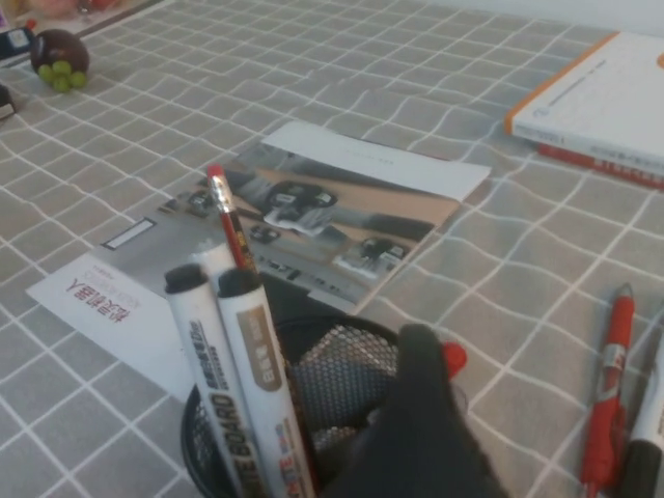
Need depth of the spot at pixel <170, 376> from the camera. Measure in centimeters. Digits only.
36.6

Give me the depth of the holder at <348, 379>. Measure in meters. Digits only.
0.260

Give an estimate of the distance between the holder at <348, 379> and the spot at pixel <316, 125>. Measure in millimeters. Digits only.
371

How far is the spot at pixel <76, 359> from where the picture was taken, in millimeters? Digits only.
390

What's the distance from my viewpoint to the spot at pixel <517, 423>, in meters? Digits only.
0.313

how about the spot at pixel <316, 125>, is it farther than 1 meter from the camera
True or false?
False.

